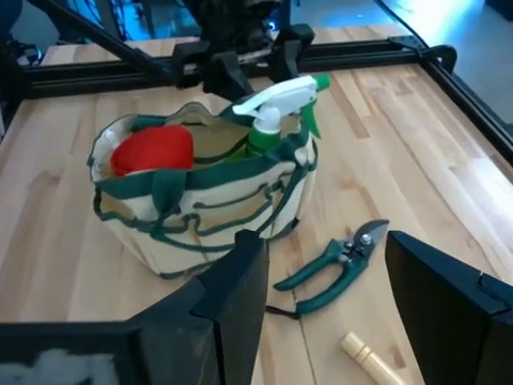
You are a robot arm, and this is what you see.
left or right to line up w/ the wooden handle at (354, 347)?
Right.
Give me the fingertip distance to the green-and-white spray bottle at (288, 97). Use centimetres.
I'd put it at 22 centimetres.
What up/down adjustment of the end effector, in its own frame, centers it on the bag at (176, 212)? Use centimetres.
Go 6 centimetres down.
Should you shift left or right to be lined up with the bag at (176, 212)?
For the bag at (176, 212), it's left.
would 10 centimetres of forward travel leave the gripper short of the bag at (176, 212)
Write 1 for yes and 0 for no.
1
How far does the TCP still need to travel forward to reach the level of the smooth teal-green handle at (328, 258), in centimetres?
About 23 centimetres along the axis.
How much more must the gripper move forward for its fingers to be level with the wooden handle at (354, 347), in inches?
I'd say 6 inches.
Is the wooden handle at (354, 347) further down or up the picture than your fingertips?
In the picture, the wooden handle at (354, 347) appears further down.
